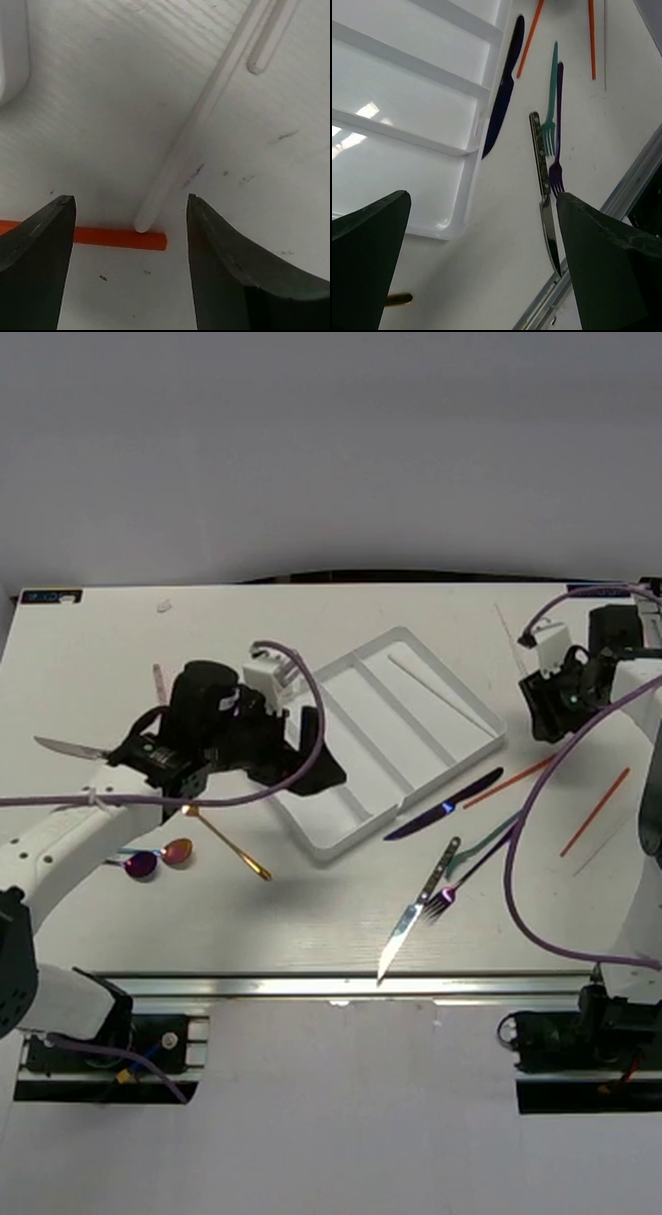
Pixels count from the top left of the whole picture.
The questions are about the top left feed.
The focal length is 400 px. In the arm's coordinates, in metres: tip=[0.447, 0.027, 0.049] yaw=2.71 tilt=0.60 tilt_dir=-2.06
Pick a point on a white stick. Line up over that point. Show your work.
White stick: pixel (208, 114)
Going straight down, the gripper lands at: (129, 175)
Error right in the image ≈ 0.034 m
Error up in the image ≈ 0.029 m
Image right, in the arm's axes = (cos(yaw), sin(yaw)) = (cos(2.71), sin(2.71)) = (-0.908, 0.418)
Image up, in the arm's axes = (-sin(yaw), cos(yaw)) = (-0.418, -0.908)
Move = error right × image right + error up × image up = 0.034 × (-0.908, 0.418) + 0.029 × (-0.418, -0.908) = (-0.043, -0.012) m
New position = tip + move = (0.447, 0.027) + (-0.043, -0.012) = (0.404, 0.015) m
Distance to move = √((-0.043)² + (-0.012)²) = 0.045 m
Already lined up (within 0.02 m)? 0.045 ≥ 0.02, so no
